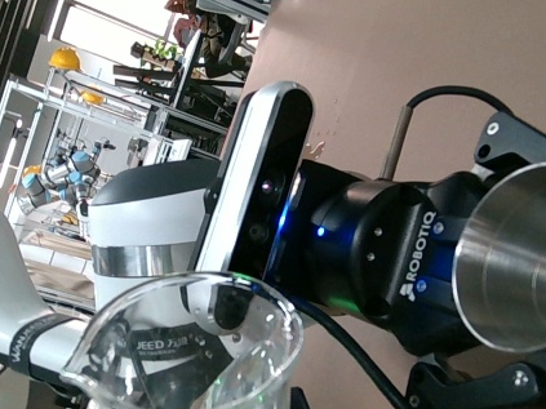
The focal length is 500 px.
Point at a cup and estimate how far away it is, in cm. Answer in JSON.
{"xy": [185, 364], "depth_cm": 14.6}
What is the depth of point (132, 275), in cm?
32.7
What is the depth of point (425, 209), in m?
0.210
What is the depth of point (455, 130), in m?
0.461
